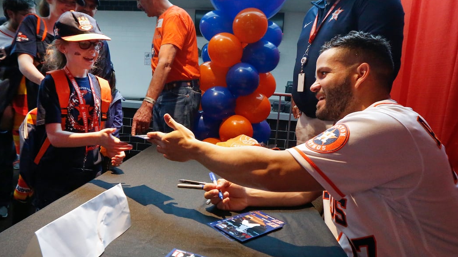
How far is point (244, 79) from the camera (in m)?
2.633
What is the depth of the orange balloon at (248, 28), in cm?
254.7
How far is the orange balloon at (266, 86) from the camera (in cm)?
294.3
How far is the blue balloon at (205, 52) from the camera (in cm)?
320.5
